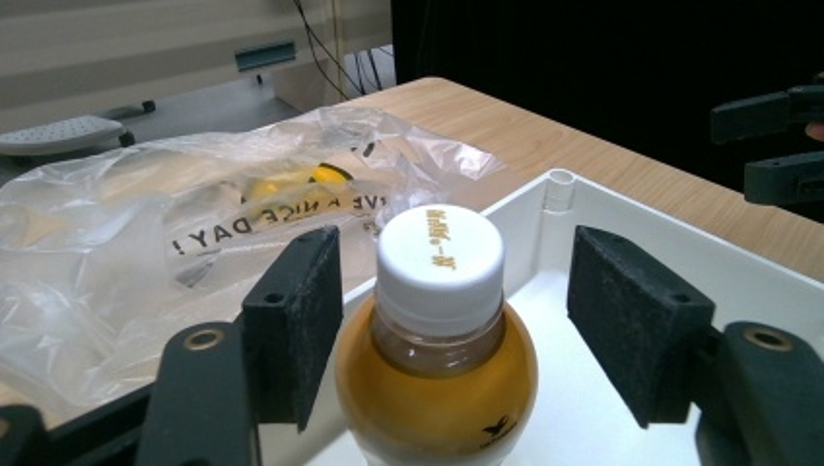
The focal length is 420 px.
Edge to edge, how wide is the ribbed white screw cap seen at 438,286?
Approximately 3 cm
